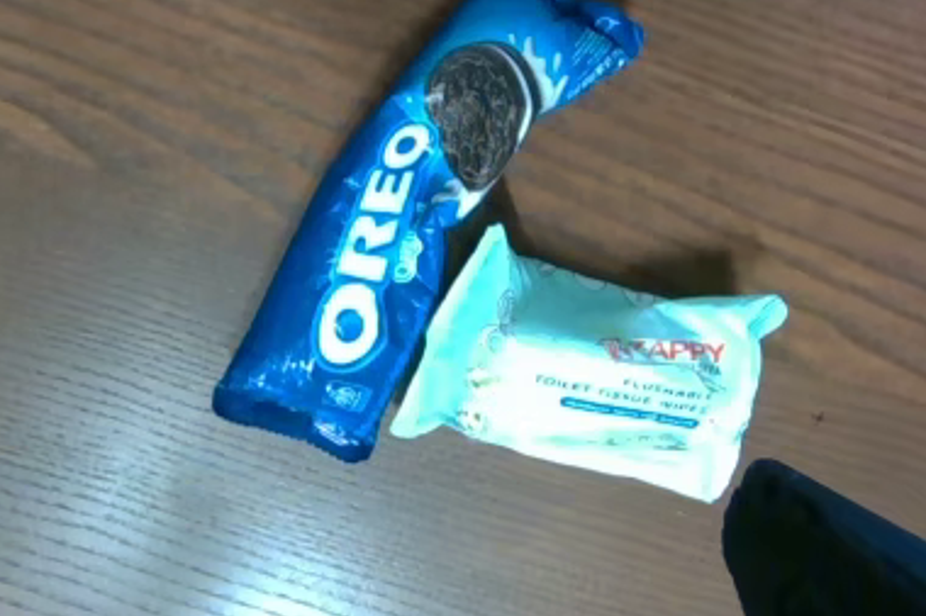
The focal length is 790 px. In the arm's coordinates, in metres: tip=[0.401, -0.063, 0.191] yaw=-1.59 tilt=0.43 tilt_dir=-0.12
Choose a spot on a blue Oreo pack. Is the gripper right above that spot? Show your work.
Blue Oreo pack: pixel (532, 40)
Going straight down, the gripper lands at: (322, 306)
Offset right in the image ~ 0.068 m
Offset up in the image ~ 0.089 m
Image right, in the arm's axes = (cos(yaw), sin(yaw)) = (cos(-1.59), sin(-1.59)) = (-0.019, -1.000)
Image up, in the arm's axes = (-sin(yaw), cos(yaw)) = (1.000, -0.019)
Move = offset right * image right + offset up * image up = 0.068 * (-0.019, -1.000) + 0.089 * (1.000, -0.019) = (0.088, -0.070) m
New position = tip + move = (0.401, -0.063) + (0.088, -0.070) = (0.489, -0.133) m
Distance to move = sqrt(0.088**2 + (-0.070)**2) = 0.112 m
Lined up (within 0.02 m)? 0.112 >= 0.02, so no
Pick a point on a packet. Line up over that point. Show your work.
Packet: pixel (593, 376)
Going straight down, the gripper lands at: (322, 306)
Offset right in the image ~ 0.089 m
Offset up in the image ~ -0.021 m
Image right, in the arm's axes = (cos(yaw), sin(yaw)) = (cos(-1.59), sin(-1.59)) = (-0.019, -1.000)
Image up, in the arm's axes = (-sin(yaw), cos(yaw)) = (1.000, -0.019)
Move = offset right * image right + offset up * image up = 0.089 * (-0.019, -1.000) + (-0.021) * (1.000, -0.019) = (-0.023, -0.089) m
New position = tip + move = (0.401, -0.063) + (-0.023, -0.089) = (0.378, -0.152) m
Distance to move = sqrt((-0.023)**2 + (-0.089)**2) = 0.092 m
Already lined up (within 0.02 m)? 0.092 >= 0.02, so no
